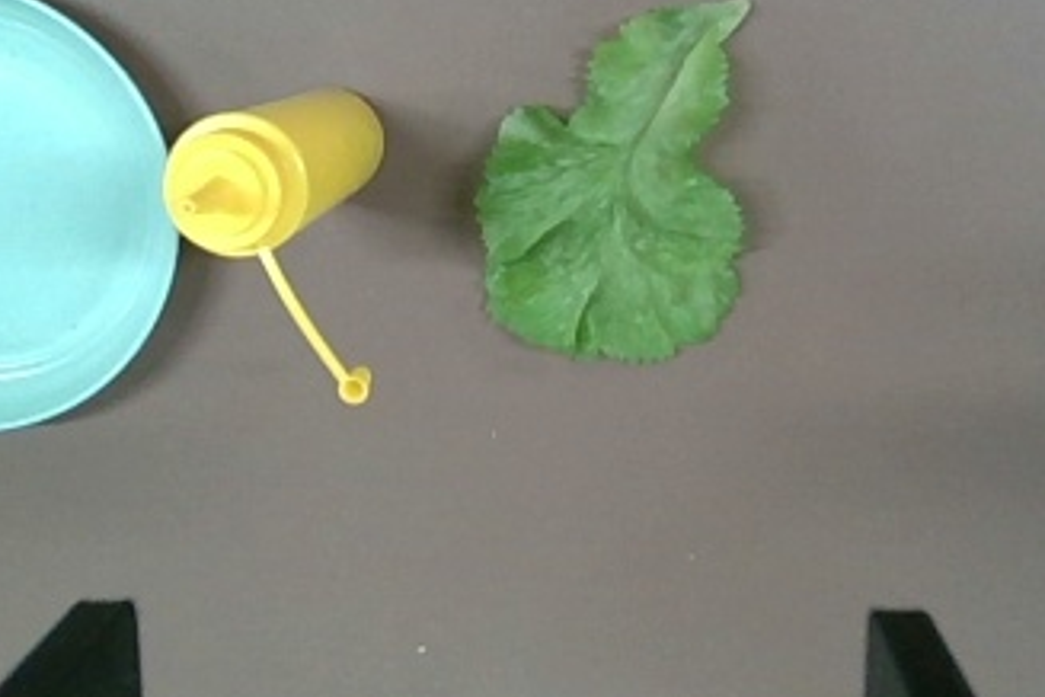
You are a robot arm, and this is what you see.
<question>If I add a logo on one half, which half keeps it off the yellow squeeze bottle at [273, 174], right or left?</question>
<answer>right</answer>
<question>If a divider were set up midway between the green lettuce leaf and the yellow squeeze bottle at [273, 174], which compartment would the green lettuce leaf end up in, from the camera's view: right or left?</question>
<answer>right</answer>
